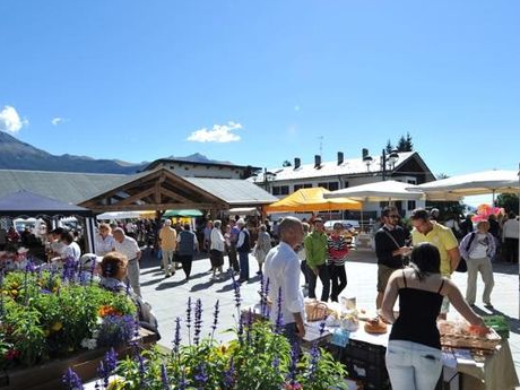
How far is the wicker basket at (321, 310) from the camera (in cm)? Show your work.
Edge pixels: (304, 310), (335, 310)
Physical size ≈ 32.0 cm
Apparent size = 335 - 304 = 31 px
Focal length ≈ 380 px
Distance from the camera = focal length × physical size / apparent size = 380 × 32.0 / 31 = 392.3 cm
